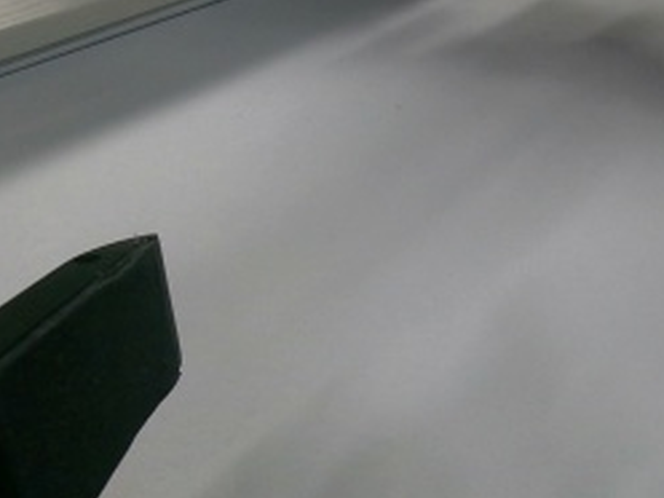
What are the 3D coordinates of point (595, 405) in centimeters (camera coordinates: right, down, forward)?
(6.6, 3.9, 13.7)

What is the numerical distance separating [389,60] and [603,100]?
0.09 metres

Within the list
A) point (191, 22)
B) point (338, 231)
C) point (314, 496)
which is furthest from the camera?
point (191, 22)

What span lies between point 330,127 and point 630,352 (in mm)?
119

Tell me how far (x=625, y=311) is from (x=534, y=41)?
0.14 meters

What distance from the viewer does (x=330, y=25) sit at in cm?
24.2

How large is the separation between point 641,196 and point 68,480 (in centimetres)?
18.4

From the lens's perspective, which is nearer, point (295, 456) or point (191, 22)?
point (295, 456)

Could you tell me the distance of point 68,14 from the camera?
21.0 centimetres

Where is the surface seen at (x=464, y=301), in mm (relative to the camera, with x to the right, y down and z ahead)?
(37, 14, 157)

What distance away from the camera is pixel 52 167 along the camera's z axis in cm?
18.5

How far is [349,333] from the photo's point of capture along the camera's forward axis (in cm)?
15.0

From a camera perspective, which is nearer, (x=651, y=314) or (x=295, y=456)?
(x=295, y=456)

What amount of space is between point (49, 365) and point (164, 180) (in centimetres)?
12.0

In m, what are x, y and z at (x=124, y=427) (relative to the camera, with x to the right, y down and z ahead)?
(-0.027, 0.024, 0.081)

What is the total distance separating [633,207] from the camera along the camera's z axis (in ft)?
0.60

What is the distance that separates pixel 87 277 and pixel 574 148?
173 millimetres

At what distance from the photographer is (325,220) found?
0.573 feet

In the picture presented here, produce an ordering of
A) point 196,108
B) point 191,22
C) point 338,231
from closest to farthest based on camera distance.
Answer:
point 338,231 → point 196,108 → point 191,22

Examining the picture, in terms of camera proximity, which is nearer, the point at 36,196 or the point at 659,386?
the point at 659,386

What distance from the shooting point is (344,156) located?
0.633ft

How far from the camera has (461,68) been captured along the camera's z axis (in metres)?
0.23

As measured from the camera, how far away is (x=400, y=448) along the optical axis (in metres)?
0.13
